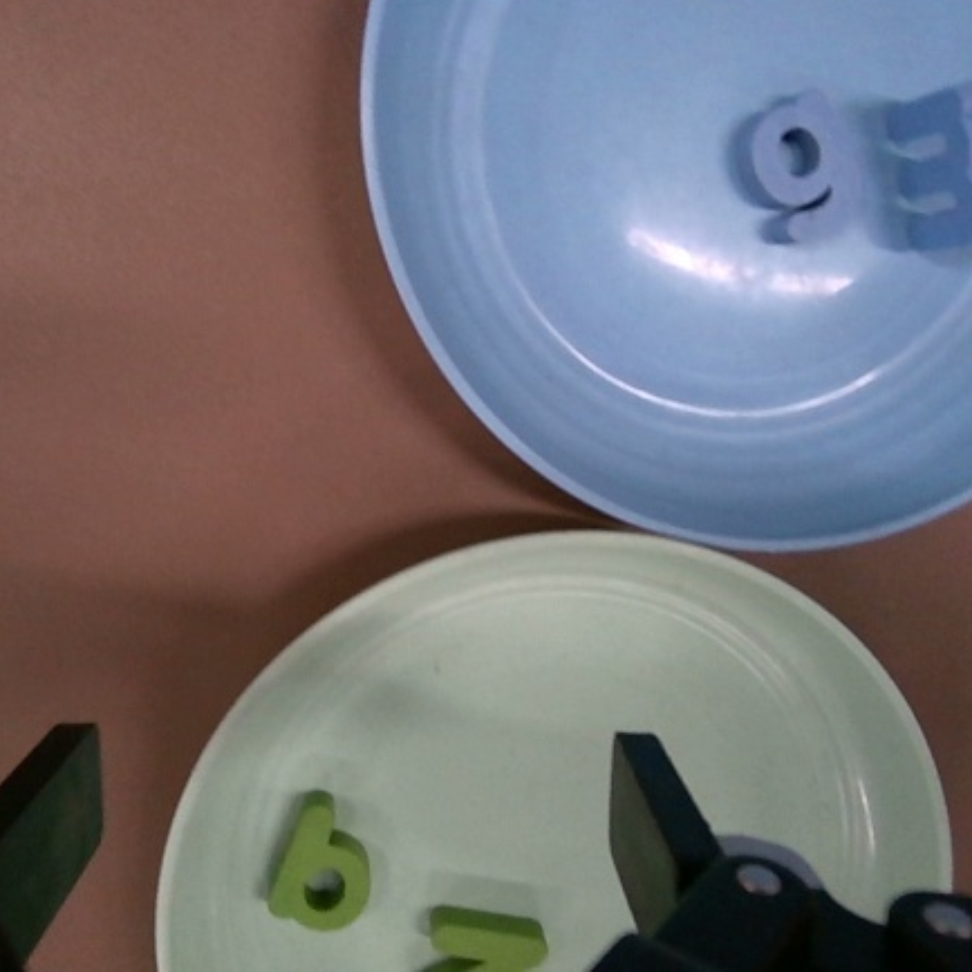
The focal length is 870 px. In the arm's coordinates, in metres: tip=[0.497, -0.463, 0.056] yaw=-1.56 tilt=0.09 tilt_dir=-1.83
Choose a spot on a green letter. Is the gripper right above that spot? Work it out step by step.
Green letter: pixel (323, 876)
Going straight down, the gripper lands at: (352, 670)
Gap right in the image ≈ -0.010 m
Gap up in the image ≈ -0.058 m
Image right, in the arm's axes = (cos(yaw), sin(yaw)) = (cos(-1.56), sin(-1.56)) = (0.011, -1.000)
Image up, in the arm's axes = (-sin(yaw), cos(yaw)) = (1.000, 0.011)
Move = gap right × image right + gap up × image up = -0.010 × (0.011, -1.000) + (-0.058) × (1.000, 0.011) = (-0.058, 0.009) m
New position = tip + move = (0.497, -0.463) + (-0.058, 0.009) = (0.439, -0.454) m
Length of the move = √((-0.058)² + 0.009²) = 0.059 m
Lined up (within 0.02 m)? 0.059 ≥ 0.02, so no
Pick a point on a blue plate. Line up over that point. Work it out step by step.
Blue plate: pixel (581, 59)
Going straight down, the gripper lands at: (352, 670)
Gap right in the image ≈ 0.059 m
Gap up in the image ≈ 0.147 m
Image right, in the arm's axes = (cos(yaw), sin(yaw)) = (cos(-1.56), sin(-1.56)) = (0.011, -1.000)
Image up, in the arm's axes = (-sin(yaw), cos(yaw)) = (1.000, 0.011)
Move = gap right × image right + gap up × image up = 0.059 × (0.011, -1.000) + 0.147 × (1.000, 0.011) = (0.148, -0.057) m
New position = tip + move = (0.497, -0.463) + (0.148, -0.057) = (0.645, -0.520) m
Length of the move = √(0.148² + (-0.057)²) = 0.159 m
Lined up already (within 0.02 m)? 0.159 ≥ 0.02, so no
